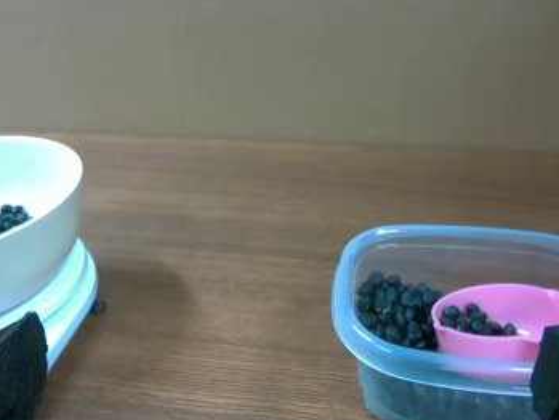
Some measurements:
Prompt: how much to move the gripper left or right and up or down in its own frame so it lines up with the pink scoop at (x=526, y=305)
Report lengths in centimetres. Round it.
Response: right: 14 cm, then down: 14 cm

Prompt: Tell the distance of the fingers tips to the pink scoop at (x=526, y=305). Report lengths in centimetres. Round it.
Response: 26 cm

